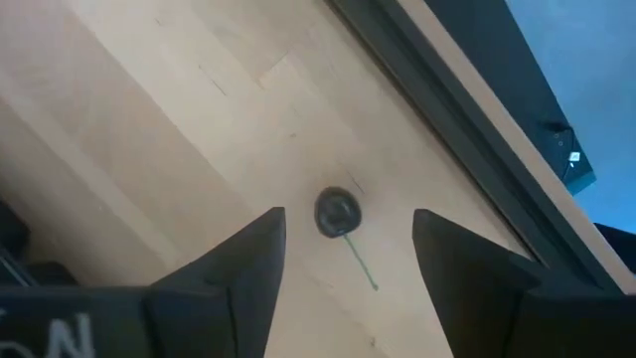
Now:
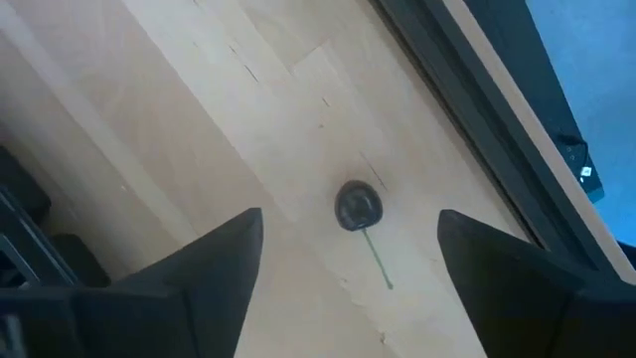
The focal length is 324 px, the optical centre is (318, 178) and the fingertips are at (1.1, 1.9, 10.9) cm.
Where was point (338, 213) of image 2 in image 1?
[318, 221]
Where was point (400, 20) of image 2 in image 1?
[360, 24]
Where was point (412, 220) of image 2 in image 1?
[392, 222]
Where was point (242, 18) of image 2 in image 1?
[206, 33]
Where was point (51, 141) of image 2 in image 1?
[25, 170]
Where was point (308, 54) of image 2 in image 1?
[274, 64]
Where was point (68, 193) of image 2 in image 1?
[45, 220]
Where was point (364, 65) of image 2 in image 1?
[330, 70]
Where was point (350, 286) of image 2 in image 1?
[336, 292]
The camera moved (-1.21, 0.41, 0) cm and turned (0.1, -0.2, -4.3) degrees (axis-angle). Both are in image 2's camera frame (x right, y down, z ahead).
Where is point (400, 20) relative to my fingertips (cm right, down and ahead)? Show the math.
Match in image 1: (360, 24)
Lens distortion: small
Corrected for the turn = (360, 24) rotated by (-0.1, 0.2, 4.3) degrees = (373, 28)
Shift in x = 373 − 400 = -27 px
Pixels from centre = 373 − 318 = 55 px
Depth = (focal length × move right − pixels from centre × move ahead) ÷ shift = (324 × (-1.21) − 55 × 0) ÷ (-27) = (-392.04 − 0) ÷ (-27) = -392.04 ÷ (-27) = 14.5 cm
Right of the camera = (x − centre x) × depth ÷ focal length = (400 − 318) × 14.5 ÷ 324 = 3.7 cm
Down from the camera = (y − centre y) × depth ÷ focal length = (20 − 178) × 14.5 ÷ 324 = -7.1 cm
Offset = (right, down, depth) − fingertips = (3.7, -7.1, 14.5) − (1.1, 1.9, 10.9) = (2.6, -9.0, 3.6) cm
Between the fingers? no
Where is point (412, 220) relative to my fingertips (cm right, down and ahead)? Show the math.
Match in image 1: (392, 222)
Lens distortion: small
Corrected for the turn = (392, 222) rotated by (-0.1, 0.2, 4.3) degrees = (390, 228)
Shift in x = 390 − 412 = -22 px
Pixels from centre = 390 − 318 = 72 px
Depth = (focal length × move right − pixels from centre × move ahead) ÷ shift = (324 × (-1.21) − 72 × 0) ÷ (-22) = (-392.04 − 0) ÷ (-22) = -392.04 ÷ (-22) = 17.8 cm
Right of the camera = (x − centre x) × depth ÷ focal length = (412 − 318) × 17.8 ÷ 324 = 5.2 cm
Down from the camera = (y − centre y) × depth ÷ focal length = (220 − 178) × 17.8 ÷ 324 = 2.3 cm
Offset = (right, down, depth) − fingertips = (5.2, 2.3, 17.8) − (1.1, 1.9, 10.9) = (4.1, 0.4, 6.9) cm
Between the fingers? no
